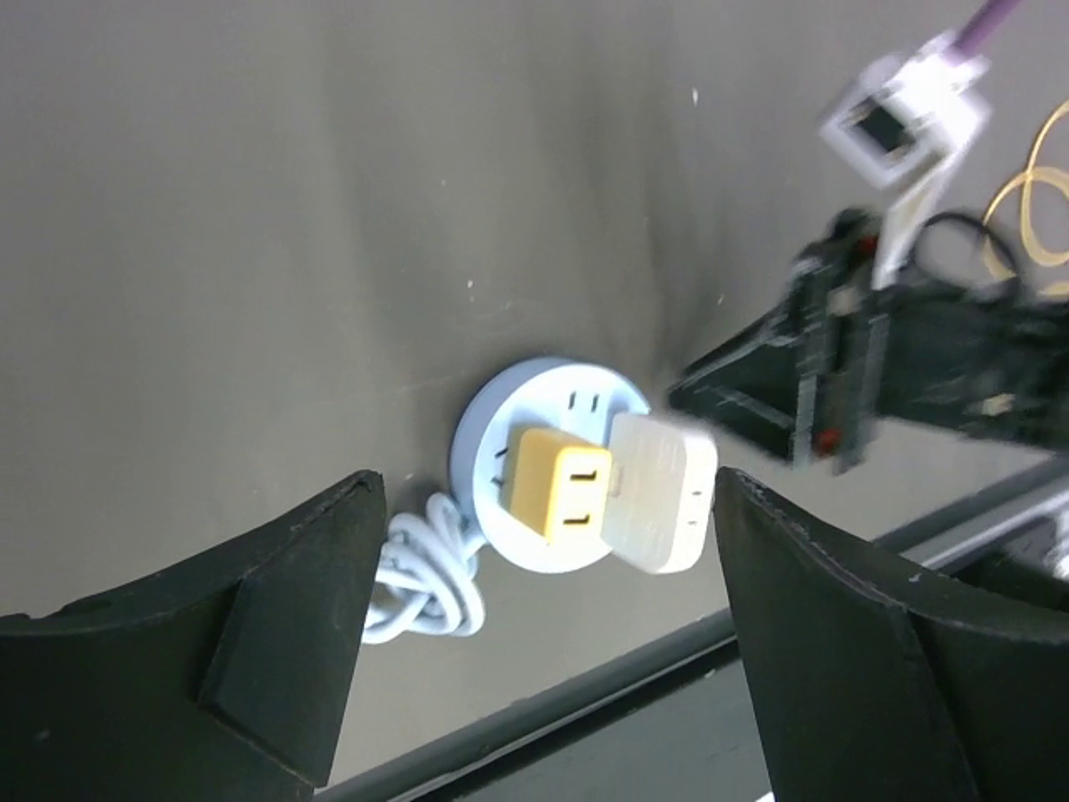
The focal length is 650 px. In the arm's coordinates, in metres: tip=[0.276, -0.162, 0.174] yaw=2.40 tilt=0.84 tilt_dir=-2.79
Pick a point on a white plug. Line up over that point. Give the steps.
White plug: pixel (665, 460)
Going straight down, the gripper lands at: (387, 399)
Gap right in the picture ≈ 0.099 m
Gap up in the picture ≈ -0.024 m
Picture right, in the arm's axes = (cos(yaw), sin(yaw)) = (cos(2.40), sin(2.40)) = (-0.737, 0.675)
Picture up, in the arm's axes = (-sin(yaw), cos(yaw)) = (-0.675, -0.737)
Move = gap right × picture right + gap up × picture up = 0.099 × (-0.737, 0.675) + (-0.024) × (-0.675, -0.737) = (-0.057, 0.085) m
Target = tip + move = (0.276, -0.162) + (-0.057, 0.085) = (0.219, -0.077) m
Distance to move = √((-0.057)² + 0.085²) = 0.102 m
Lined up before moving (within 0.02 m)? 0.102 ≥ 0.02, so no
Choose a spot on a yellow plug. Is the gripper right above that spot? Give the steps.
Yellow plug: pixel (555, 492)
Going straight down, the gripper lands at: (387, 399)
Gap right in the picture ≈ 0.047 m
Gap up in the picture ≈ -0.030 m
Picture right, in the arm's axes = (cos(yaw), sin(yaw)) = (cos(2.40), sin(2.40)) = (-0.737, 0.675)
Picture up, in the arm's axes = (-sin(yaw), cos(yaw)) = (-0.675, -0.737)
Move = gap right × picture right + gap up × picture up = 0.047 × (-0.737, 0.675) + (-0.030) × (-0.675, -0.737) = (-0.014, 0.054) m
Target = tip + move = (0.276, -0.162) + (-0.014, 0.054) = (0.262, -0.108) m
Distance to move = √((-0.014)² + 0.054²) = 0.056 m
Lined up (within 0.02 m)? 0.056 ≥ 0.02, so no
